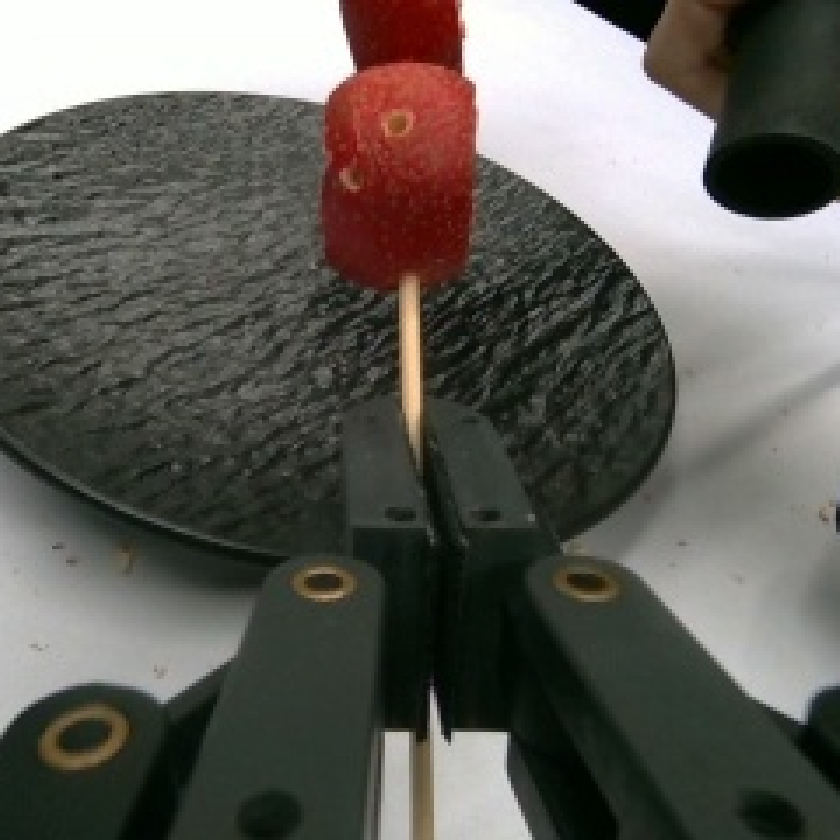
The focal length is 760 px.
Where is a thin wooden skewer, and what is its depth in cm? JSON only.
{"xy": [421, 761], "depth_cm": 8.7}
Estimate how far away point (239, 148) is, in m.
0.264
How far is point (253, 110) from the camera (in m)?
0.275
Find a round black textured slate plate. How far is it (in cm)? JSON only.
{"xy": [155, 348], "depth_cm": 19.1}
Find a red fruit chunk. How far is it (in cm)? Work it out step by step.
Location: (400, 110)
Opposite edges: (323, 176), (474, 176)
Size in pixels = 474 - 323 = 151 px
True size: about 2.1 cm
Depth = focal length * true size / size in pixels = 760 * 2.1 / 151 = 10.6 cm
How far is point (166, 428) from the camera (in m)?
0.169
